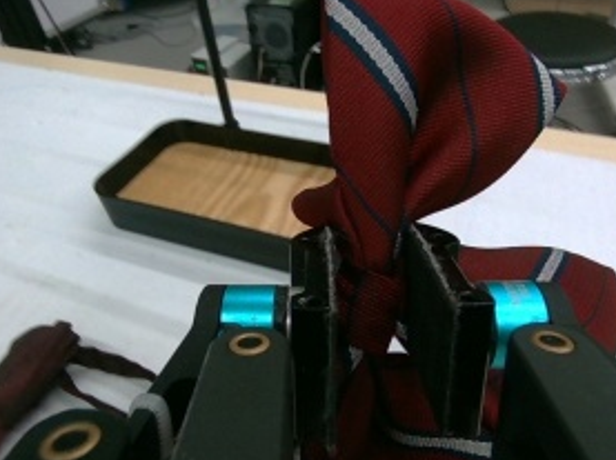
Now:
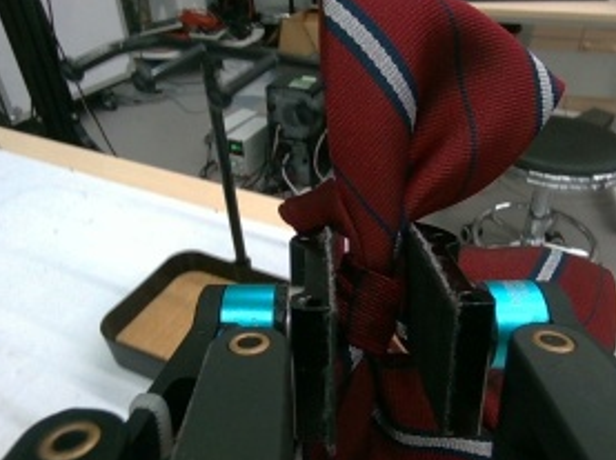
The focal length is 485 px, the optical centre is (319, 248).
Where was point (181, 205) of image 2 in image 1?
[165, 91]
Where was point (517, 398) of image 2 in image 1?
on the gripper
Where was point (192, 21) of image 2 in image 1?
out of view
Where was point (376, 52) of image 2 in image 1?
moved
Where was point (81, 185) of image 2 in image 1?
[60, 82]
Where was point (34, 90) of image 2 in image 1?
[2, 21]
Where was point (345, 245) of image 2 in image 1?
moved
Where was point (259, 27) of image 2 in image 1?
out of view
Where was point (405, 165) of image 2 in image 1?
on the gripper
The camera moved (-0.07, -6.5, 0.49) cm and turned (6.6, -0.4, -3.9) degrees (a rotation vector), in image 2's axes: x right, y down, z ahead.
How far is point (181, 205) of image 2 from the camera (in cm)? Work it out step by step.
Match in image 1: (165, 91)
Lens distortion: small
Without the rotation = (165, 91) rotated by (-6.6, 0.4, 3.9) degrees = (182, 141)
Shift in y = 141 − 205 = -64 px
Pixels from centre = 141 − 248 = -107 px
Depth = (focal length × move down − pixels from centre × move ahead) / shift = (485 × (-6.5) − (-107) × 0.49) / (-64) = (-3152.5 − (-52.43)) / (-64) = -3100.07 / (-64) = 48.4 cm
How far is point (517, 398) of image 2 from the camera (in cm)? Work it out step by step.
Match in image 1: it moves with the camera, so can't triangulate
Depth by eye ≈ 6.7 cm
